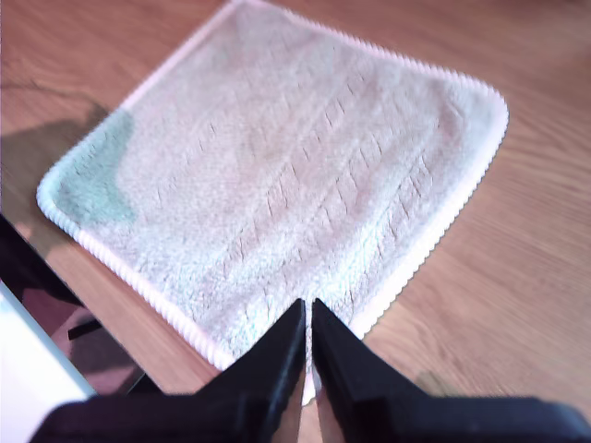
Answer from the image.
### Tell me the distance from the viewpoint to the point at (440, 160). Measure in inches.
I'd estimate 11.6 in.

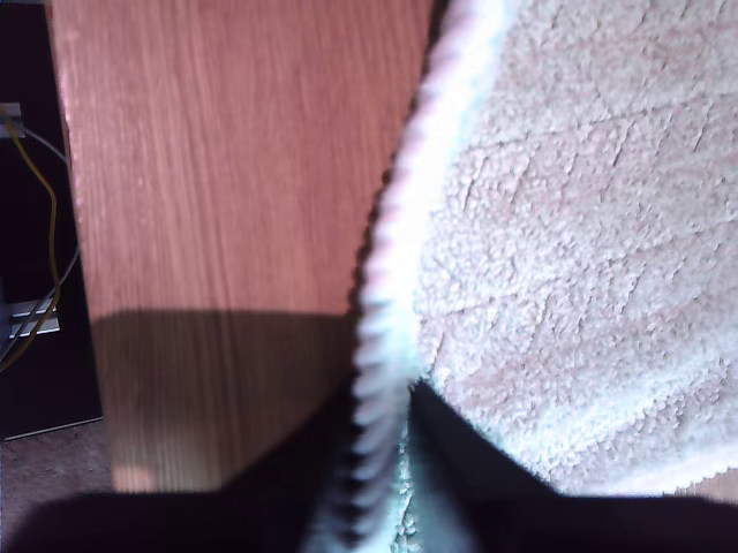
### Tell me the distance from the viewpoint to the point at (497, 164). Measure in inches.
I'd estimate 5.6 in.

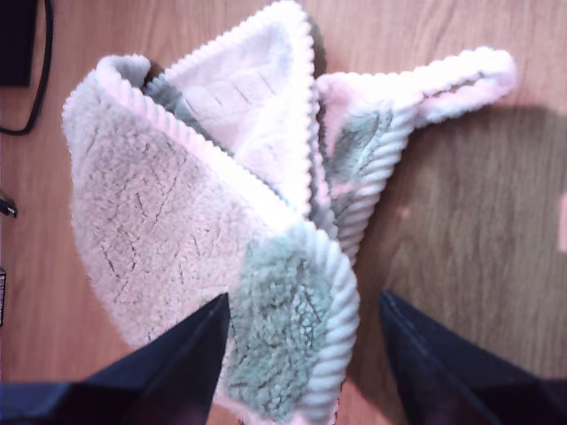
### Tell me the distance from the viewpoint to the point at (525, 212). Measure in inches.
I'd estimate 5.4 in.

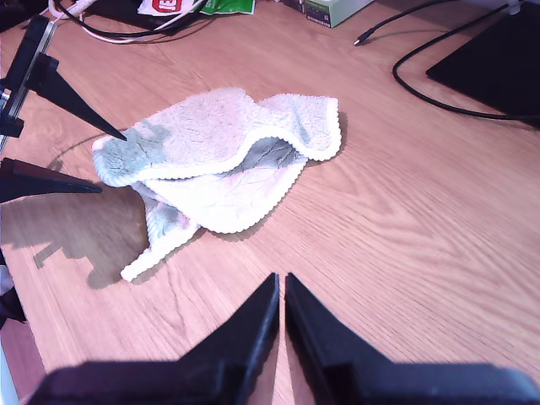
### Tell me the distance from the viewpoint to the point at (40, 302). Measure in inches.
I'd estimate 12.8 in.

